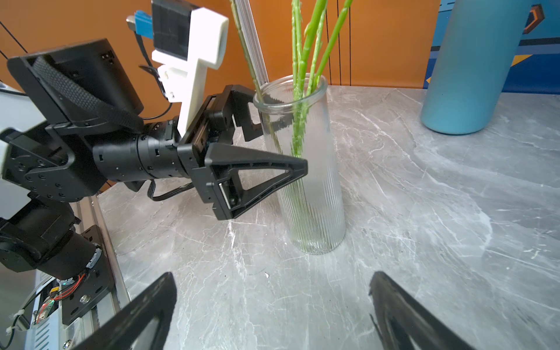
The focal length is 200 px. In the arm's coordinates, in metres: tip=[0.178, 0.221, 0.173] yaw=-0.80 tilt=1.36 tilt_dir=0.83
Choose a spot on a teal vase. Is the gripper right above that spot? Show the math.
Teal vase: at (466, 75)
Going straight down, the gripper lands: below the picture
Error right in the picture ≈ 0.290 m
Error up in the picture ≈ 0.269 m
Picture right, in the arm's axes = (cos(yaw), sin(yaw)) = (cos(-0.80), sin(-0.80)) = (0.697, -0.717)
Picture up, in the arm's axes = (-sin(yaw), cos(yaw)) = (0.717, 0.697)
Move = error right * picture right + error up * picture up = 0.290 * (0.697, -0.717) + 0.269 * (0.717, 0.697) = (0.395, -0.020) m
Target = tip + move = (0.178, 0.221) + (0.395, -0.020) = (0.573, 0.201) m
Distance to move = sqrt(0.395^2 + (-0.020)^2) = 0.396 m
Lined up (within 0.02 m)? 0.396 >= 0.02, so no
